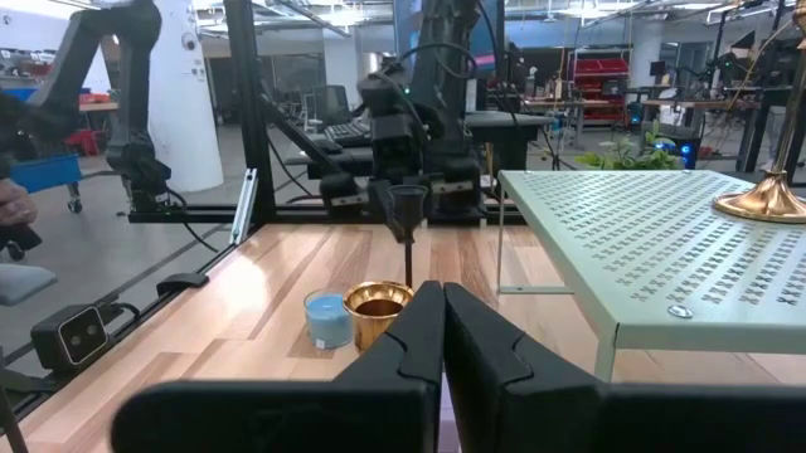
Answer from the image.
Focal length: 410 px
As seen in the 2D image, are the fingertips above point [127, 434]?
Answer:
Yes.
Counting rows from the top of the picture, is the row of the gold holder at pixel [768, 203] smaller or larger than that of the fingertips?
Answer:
The row number is smaller for the gold holder at pixel [768, 203].
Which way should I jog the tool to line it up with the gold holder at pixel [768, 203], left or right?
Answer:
For the gold holder at pixel [768, 203], it's right.
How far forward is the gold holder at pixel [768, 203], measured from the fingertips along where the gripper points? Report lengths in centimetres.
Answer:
18.8 cm from the fingertips.
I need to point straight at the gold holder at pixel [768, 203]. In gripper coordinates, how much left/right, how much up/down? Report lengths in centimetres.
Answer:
You'd move 25.5 cm right and 3.0 cm down.
